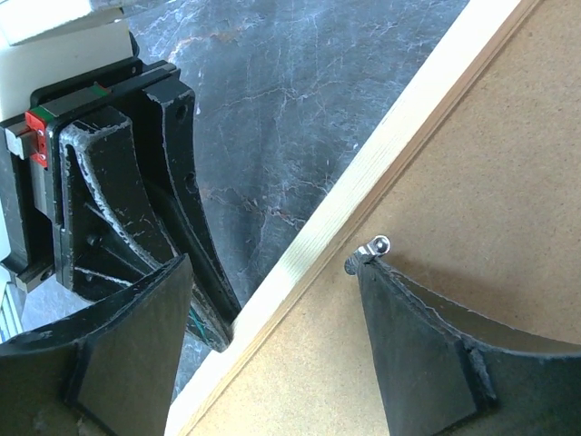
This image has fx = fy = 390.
Is pixel (185,276) out past 0.3 m from the camera?
A. No
B. Yes
=> A.
Give the 3D distance separating pixel (156,165) and pixel (487,182).
A. 0.189 m
B. 0.123 m
=> B.
What is the distance between the camera and pixel (298,123)?
A. 0.197 m
B. 0.360 m
=> A.
does pixel (15,94) sit further than 0.3 m away from the lens
A. Yes
B. No
=> B.
Pixel (389,371) is how far from pixel (185,276)?
A. 0.072 m
B. 0.287 m
C. 0.144 m
=> A.
